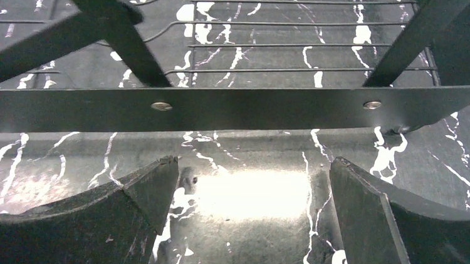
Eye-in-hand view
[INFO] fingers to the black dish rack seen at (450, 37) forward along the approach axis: 5.7cm
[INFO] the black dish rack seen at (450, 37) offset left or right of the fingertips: Right 11.5cm
